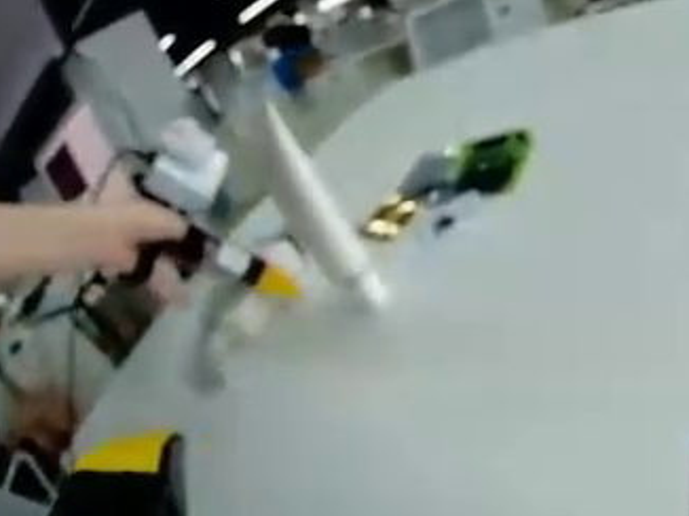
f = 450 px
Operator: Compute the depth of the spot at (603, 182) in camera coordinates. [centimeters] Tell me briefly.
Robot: Depth: 32.0 centimetres.
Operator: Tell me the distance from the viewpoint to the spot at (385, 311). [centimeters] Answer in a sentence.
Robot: It's about 35.2 centimetres away.
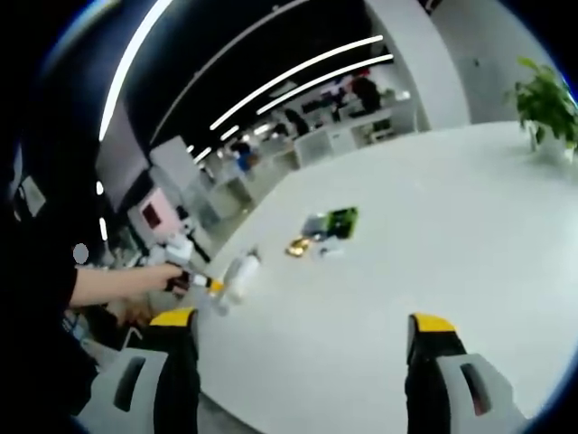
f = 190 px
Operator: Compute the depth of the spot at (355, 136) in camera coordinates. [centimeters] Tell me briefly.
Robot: Depth: 220.1 centimetres.
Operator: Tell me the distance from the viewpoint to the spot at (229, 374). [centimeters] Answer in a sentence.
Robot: It's about 24.9 centimetres away.
